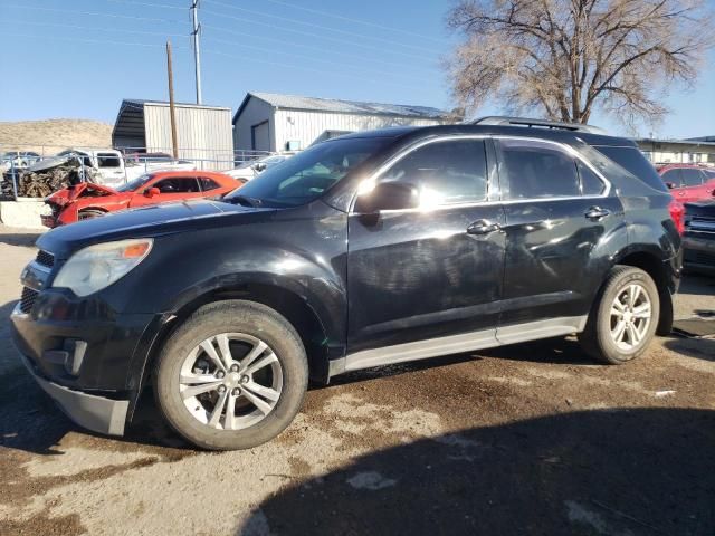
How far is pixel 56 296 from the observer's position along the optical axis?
2717mm

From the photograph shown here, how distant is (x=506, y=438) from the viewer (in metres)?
3.09

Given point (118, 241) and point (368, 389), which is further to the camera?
point (368, 389)

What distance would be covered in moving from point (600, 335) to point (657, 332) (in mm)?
953

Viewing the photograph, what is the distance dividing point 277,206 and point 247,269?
582 mm

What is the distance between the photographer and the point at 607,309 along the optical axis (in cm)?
410

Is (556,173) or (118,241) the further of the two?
(556,173)

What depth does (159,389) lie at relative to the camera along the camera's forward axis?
2764 mm

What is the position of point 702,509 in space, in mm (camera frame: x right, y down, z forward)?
(1570, 1102, 2438)

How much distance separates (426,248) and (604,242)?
1.59 metres

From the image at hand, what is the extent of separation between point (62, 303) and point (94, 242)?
0.34m

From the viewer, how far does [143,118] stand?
34125 millimetres

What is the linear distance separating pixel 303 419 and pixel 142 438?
37.3 inches

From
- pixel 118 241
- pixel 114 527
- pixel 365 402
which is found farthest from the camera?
pixel 365 402

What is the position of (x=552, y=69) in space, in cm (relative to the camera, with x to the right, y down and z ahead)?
(1078, -1096, 2958)

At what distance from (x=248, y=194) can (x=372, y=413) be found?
1.72 m

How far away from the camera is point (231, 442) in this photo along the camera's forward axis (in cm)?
292

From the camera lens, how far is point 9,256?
9867mm

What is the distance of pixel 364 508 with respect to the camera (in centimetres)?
244

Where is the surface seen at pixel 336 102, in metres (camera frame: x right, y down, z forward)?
(-1.55, -12.42, 40.03)

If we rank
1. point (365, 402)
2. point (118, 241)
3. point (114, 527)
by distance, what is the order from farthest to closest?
point (365, 402) → point (118, 241) → point (114, 527)

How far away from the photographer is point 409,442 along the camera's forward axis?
3039 millimetres
